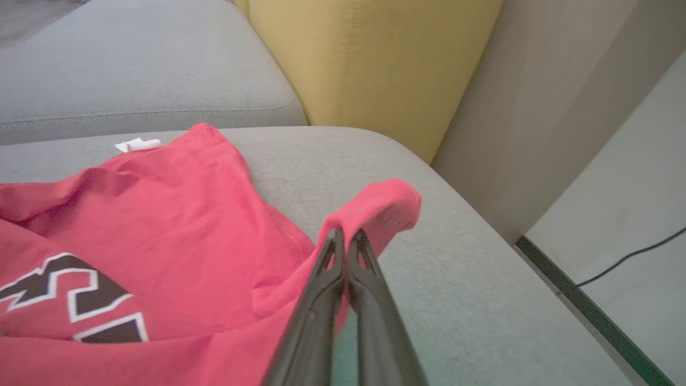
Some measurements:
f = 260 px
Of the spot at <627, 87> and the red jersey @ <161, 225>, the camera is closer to the red jersey @ <161, 225>.
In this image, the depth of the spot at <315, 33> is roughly 0.461 meters.
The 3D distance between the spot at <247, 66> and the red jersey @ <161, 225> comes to 0.467 meters.
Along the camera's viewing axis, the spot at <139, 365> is 0.113 meters out.
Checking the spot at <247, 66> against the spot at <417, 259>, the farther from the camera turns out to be the spot at <247, 66>.
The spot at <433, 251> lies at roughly 0.227 meters from the camera.
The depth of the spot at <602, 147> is 0.528 meters.
